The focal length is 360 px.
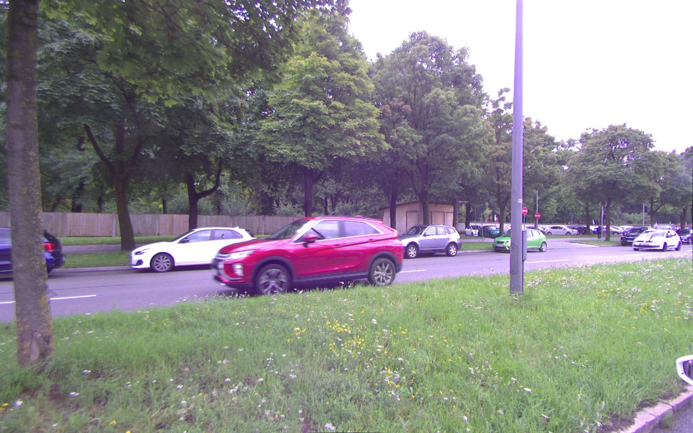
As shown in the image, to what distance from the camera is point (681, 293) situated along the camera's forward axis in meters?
6.29

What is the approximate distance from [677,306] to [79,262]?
1584 centimetres

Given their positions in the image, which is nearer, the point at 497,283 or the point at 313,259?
the point at 497,283

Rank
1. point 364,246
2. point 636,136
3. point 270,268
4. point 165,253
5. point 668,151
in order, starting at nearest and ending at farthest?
point 270,268
point 364,246
point 165,253
point 636,136
point 668,151

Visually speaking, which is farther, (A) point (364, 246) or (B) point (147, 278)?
(B) point (147, 278)

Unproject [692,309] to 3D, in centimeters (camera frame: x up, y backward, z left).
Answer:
(-125, -514, -498)

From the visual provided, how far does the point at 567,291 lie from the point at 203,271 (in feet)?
31.2

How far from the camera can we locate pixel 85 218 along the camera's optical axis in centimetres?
2776

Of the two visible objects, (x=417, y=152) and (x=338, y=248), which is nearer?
(x=338, y=248)

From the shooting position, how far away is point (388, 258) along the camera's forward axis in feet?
27.5

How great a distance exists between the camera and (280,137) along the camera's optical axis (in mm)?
16276

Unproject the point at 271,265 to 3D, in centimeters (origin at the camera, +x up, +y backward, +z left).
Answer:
(-90, -720, 158)

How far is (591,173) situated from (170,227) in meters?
38.4

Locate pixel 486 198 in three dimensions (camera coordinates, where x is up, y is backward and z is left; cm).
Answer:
(283, -5064, -1954)

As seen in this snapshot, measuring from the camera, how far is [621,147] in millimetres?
32689

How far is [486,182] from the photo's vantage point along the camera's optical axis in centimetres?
2871

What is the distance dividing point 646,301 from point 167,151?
18737 millimetres

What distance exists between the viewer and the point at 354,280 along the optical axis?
9176 millimetres

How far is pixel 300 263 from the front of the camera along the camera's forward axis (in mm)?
7184

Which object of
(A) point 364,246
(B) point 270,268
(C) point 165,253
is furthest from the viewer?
(C) point 165,253

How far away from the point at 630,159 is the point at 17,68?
40.6 metres

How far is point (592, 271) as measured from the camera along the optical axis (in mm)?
8891

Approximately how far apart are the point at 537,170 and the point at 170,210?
2973cm
